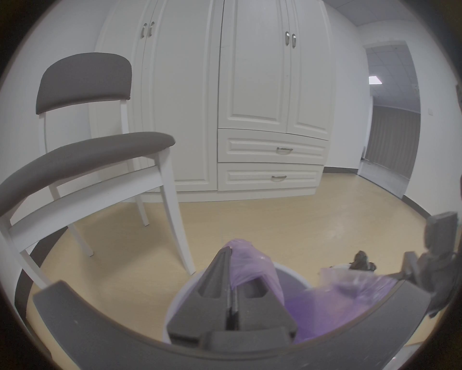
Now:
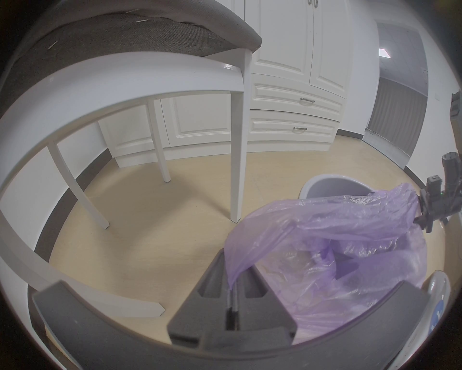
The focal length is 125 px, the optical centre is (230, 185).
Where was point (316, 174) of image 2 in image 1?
[291, 224]
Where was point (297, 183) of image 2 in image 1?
[265, 237]
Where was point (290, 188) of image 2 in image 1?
[256, 243]
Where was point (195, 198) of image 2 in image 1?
[164, 245]
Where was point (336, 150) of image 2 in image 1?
[324, 193]
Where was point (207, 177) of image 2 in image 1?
hidden
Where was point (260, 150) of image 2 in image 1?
[239, 199]
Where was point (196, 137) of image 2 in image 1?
[177, 186]
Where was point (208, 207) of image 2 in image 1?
[171, 256]
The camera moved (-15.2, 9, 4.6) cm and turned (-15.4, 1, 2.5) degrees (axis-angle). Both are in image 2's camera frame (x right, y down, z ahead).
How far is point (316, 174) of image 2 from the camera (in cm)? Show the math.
In image 1: (291, 224)
Lens distortion: too large to triangulate
Estimated depth ≈ 60.8 cm
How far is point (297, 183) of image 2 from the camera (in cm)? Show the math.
In image 1: (265, 237)
Lens distortion: too large to triangulate
Estimated depth ≈ 54.1 cm
